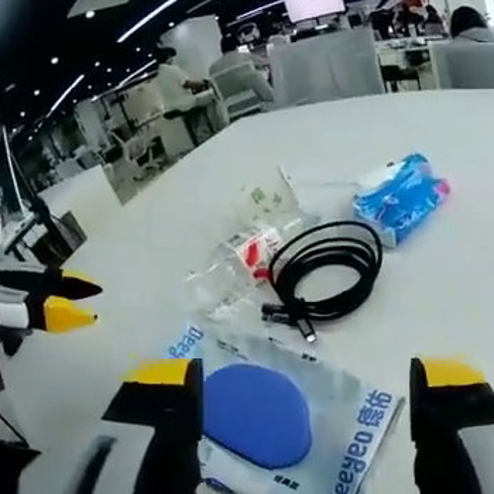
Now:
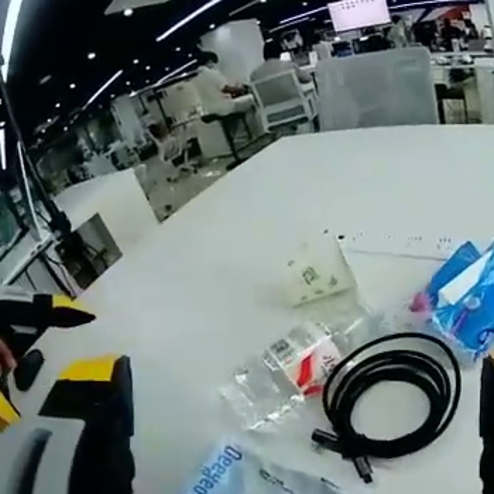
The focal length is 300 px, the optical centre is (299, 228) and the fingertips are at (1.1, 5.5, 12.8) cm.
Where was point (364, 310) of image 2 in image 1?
[303, 212]
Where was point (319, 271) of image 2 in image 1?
[265, 191]
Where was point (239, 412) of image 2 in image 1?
[200, 301]
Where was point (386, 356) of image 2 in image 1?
[321, 242]
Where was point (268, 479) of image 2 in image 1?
[225, 348]
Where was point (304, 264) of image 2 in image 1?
[252, 188]
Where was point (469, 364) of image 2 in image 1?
[391, 246]
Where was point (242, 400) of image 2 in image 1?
[201, 292]
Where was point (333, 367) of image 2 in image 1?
[276, 251]
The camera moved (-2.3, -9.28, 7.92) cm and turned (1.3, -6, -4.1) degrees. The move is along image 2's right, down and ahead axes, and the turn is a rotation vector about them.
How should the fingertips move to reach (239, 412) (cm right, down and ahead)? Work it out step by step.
In image 1: (200, 301)
Lens distortion: too large to triangulate
Depth by eye ≈ 23.8 cm
Right of the camera ≈ -5.7 cm
Down from the camera ≈ 17.2 cm
From the fingertips = (right, down, depth) − fingertips = (-5.7, 17.2, 23.8) − (1.1, 5.5, 12.8) = (-6.8, 11.7, 11.0) cm
Between the fingers? no
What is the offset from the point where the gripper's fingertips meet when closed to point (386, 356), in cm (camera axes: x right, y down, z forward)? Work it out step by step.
In image 1: (321, 242)
Lens distortion: too large to triangulate
Depth by eye ≈ 25.5 cm
Right of the camera ≈ 8.1 cm
Down from the camera ≈ 12.0 cm
From the fingertips = (right, down, depth) − fingertips = (8.1, 12.0, 25.5) − (1.1, 5.5, 12.8) = (7.0, 6.5, 12.7) cm
Between the fingers? no
